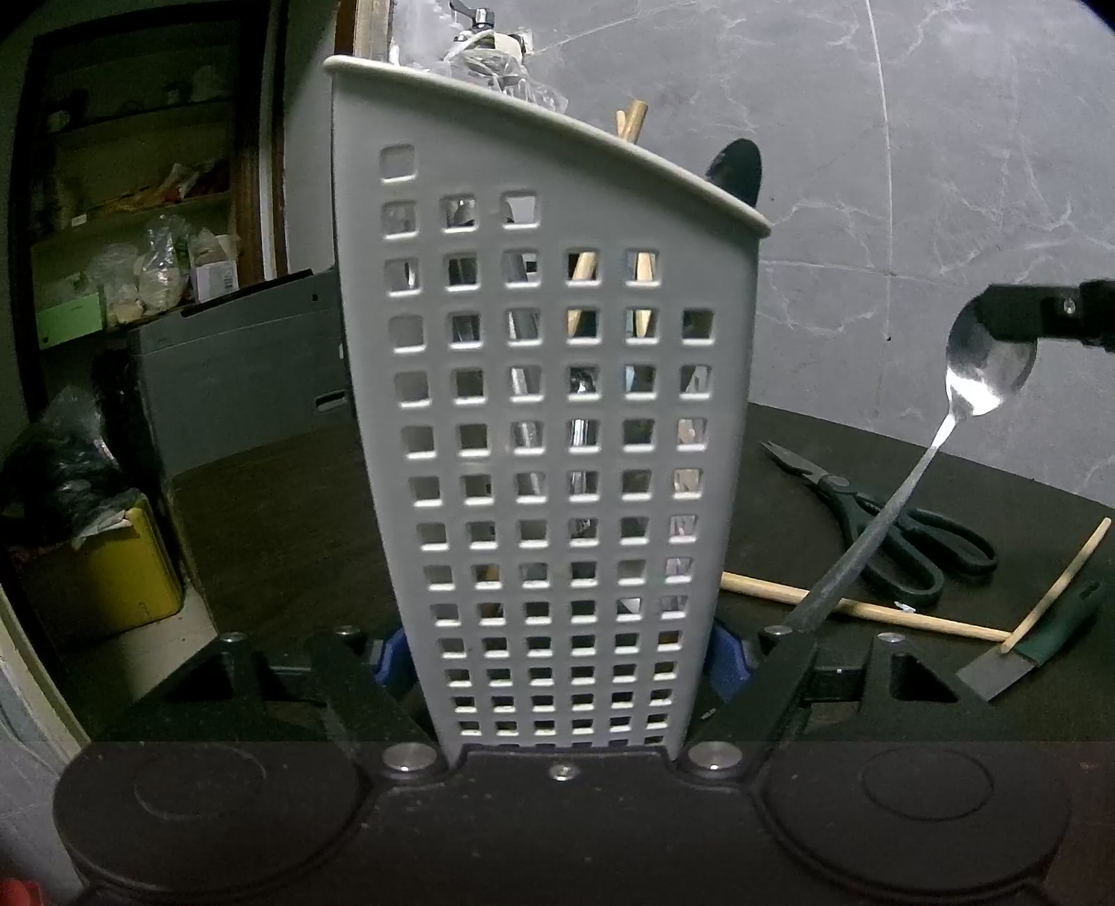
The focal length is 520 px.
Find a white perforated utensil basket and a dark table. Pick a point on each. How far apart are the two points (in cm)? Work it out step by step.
White perforated utensil basket: pixel (544, 433), depth ≈ 7.2 cm
Dark table: pixel (279, 516), depth ≈ 28.5 cm
Difference across the image ≈ 17.2 cm
Depth difference = 28.5 - 7.2 = 21.3 cm
Total distance = √(difference across the image² + depth difference²) = √(17.2² + 21.3²) = 27.4 cm
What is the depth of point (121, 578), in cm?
102.6
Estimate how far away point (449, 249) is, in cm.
6.2
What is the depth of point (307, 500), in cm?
30.3
